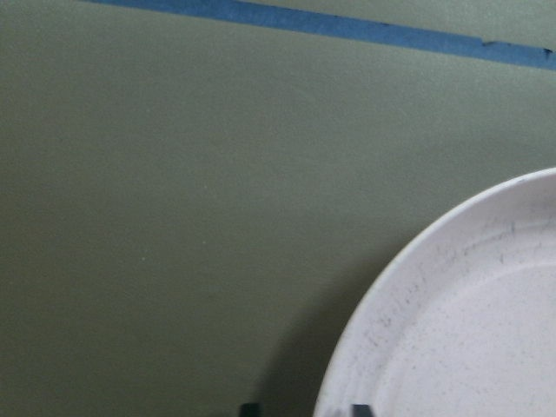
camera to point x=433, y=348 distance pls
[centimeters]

16.1

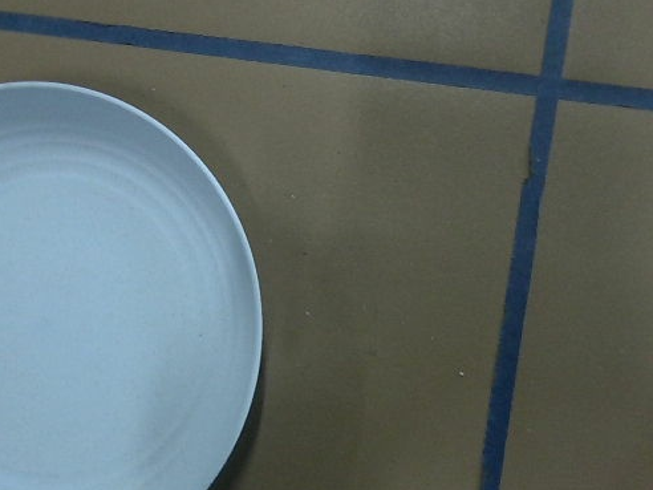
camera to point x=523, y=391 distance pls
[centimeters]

28.7

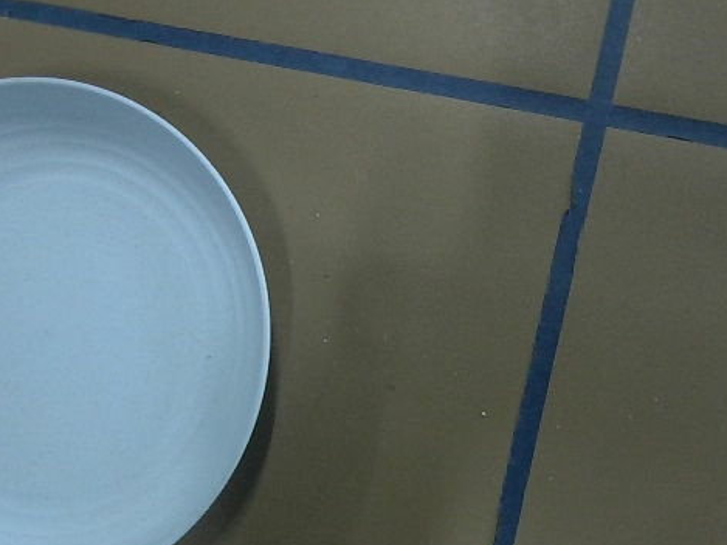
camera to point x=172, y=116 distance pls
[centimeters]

34.7

